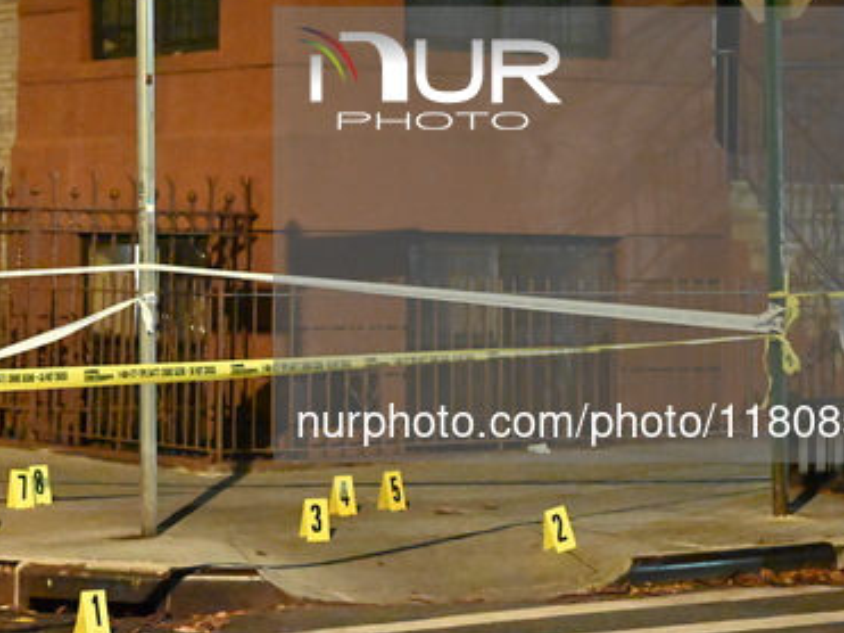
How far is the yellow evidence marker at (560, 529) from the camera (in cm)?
1165.6
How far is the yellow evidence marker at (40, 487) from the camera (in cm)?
1317.2
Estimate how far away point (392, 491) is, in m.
13.164
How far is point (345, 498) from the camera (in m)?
12.891
